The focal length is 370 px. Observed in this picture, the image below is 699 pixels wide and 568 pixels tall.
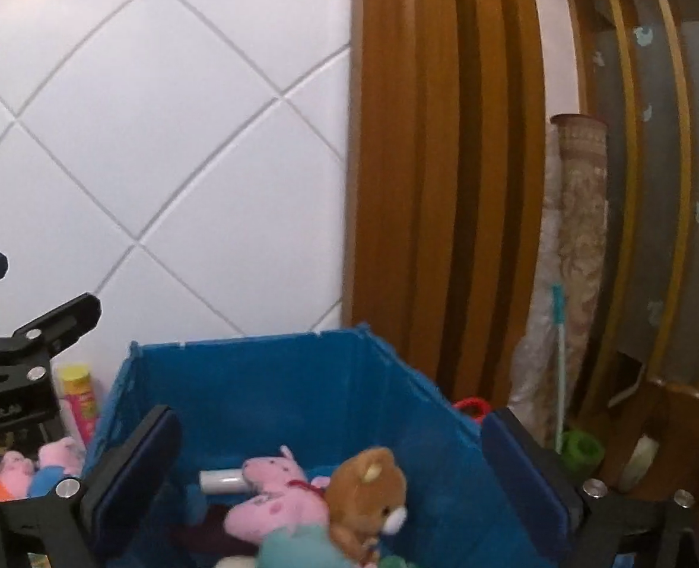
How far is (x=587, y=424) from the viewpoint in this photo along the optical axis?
1.099 metres

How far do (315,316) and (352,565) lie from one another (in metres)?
0.581

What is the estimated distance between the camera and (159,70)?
57.9cm

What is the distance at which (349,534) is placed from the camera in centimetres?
33.8

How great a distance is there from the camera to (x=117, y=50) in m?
0.527

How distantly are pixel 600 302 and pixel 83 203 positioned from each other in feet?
4.915

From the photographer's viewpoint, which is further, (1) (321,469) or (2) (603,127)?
(2) (603,127)

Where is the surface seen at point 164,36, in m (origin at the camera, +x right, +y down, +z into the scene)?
(-0.371, -0.521, 0.559)

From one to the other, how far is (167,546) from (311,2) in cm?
104.2

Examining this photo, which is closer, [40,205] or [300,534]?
[300,534]

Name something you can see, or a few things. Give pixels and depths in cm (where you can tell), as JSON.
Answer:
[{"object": "teal plush", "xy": [304, 562], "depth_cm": 29.1}, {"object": "small pig toy", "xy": [15, 478]}, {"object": "brown teddy bear", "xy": [369, 497], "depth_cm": 35.3}, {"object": "pink pig toy", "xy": [275, 497], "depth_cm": 39.7}]

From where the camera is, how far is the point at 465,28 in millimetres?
645

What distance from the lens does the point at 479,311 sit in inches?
32.06

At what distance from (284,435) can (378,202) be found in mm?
486

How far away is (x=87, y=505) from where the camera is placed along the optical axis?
2.08 inches

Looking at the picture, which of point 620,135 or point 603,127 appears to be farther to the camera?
point 620,135

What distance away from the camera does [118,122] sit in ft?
1.893

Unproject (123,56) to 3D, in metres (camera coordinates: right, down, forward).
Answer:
(-0.454, -0.478, 0.537)
